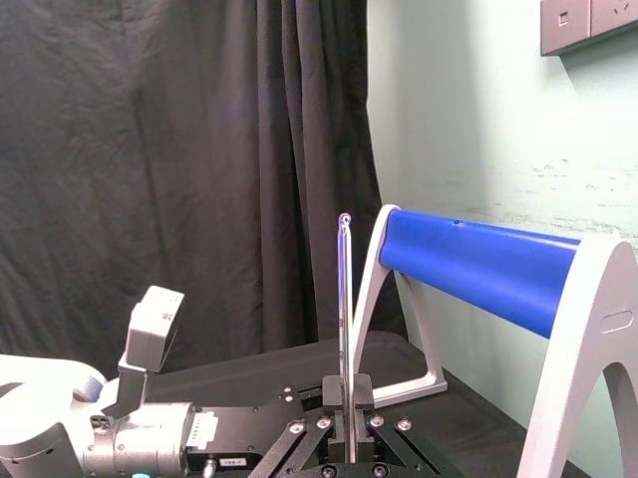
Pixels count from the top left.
The point at x=142, y=355 closer than 11 cm to the lens? Return a boolean. false
Of the point at x=104, y=76 and the point at x=424, y=253, which one is farther from the camera? point at x=104, y=76
Who's closer to the camera, the point at x=427, y=74 or the point at x=431, y=325? point at x=431, y=325
Who is nearer to the camera, the point at x=8, y=170 or the point at x=622, y=330? point at x=622, y=330
need distance the point at x=104, y=76 to the point at x=142, y=355
In centimeters, please. Leave out the unit. 112.5
